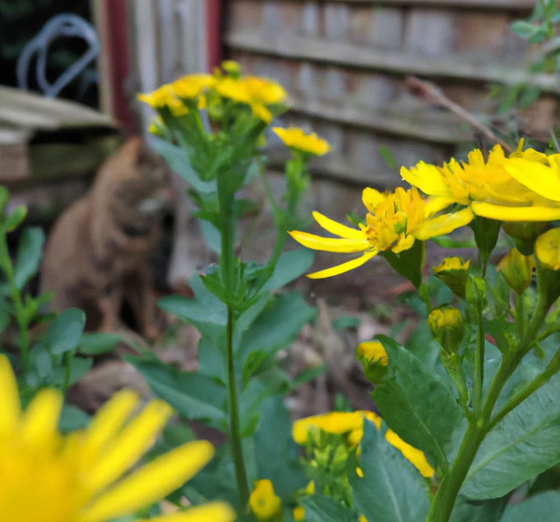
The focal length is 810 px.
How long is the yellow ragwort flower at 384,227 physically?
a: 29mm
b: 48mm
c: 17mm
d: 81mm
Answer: a: 29mm
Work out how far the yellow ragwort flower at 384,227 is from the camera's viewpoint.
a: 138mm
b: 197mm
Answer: a: 138mm
